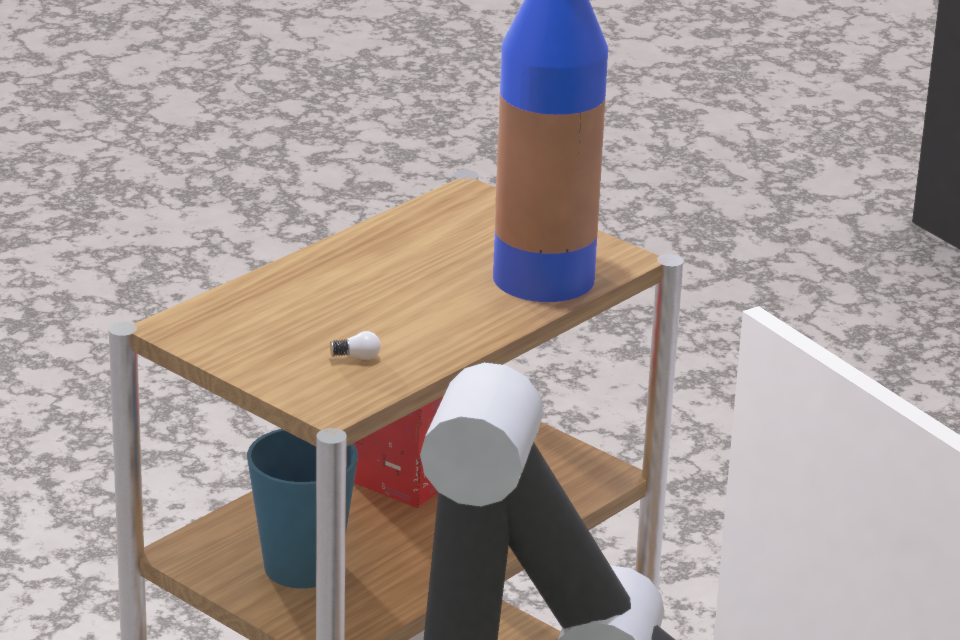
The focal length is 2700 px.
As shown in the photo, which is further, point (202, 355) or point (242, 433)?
point (242, 433)

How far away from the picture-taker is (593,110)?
6.286 ft

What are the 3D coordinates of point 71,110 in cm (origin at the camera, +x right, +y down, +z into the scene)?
(-82.0, -42.1, 542.0)

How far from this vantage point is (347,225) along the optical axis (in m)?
5.01

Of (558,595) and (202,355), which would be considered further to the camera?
(202,355)

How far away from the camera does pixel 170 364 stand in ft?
6.22

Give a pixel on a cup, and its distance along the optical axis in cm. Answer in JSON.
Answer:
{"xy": [289, 504], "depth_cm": 193.3}

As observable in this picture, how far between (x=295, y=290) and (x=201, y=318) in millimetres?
80

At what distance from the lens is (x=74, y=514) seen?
411.4 cm

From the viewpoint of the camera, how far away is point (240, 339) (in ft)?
6.27

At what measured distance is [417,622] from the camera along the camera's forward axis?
195.3cm

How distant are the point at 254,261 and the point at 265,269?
2872mm

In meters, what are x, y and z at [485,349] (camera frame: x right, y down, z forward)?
(0.004, 0.021, 1.910)

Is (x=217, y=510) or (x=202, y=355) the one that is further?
(x=217, y=510)

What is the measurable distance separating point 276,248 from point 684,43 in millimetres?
1308

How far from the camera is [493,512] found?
1.64 meters

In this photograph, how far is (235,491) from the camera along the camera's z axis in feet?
13.73

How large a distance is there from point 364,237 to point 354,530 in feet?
0.73
